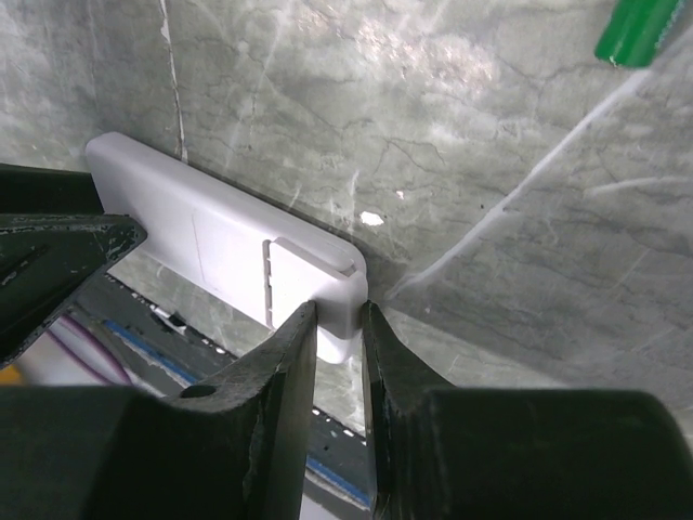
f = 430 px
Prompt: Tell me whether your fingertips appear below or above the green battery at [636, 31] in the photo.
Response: below

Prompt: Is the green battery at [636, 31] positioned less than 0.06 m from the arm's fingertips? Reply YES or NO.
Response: NO

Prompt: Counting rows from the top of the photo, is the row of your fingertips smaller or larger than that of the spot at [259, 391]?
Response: smaller

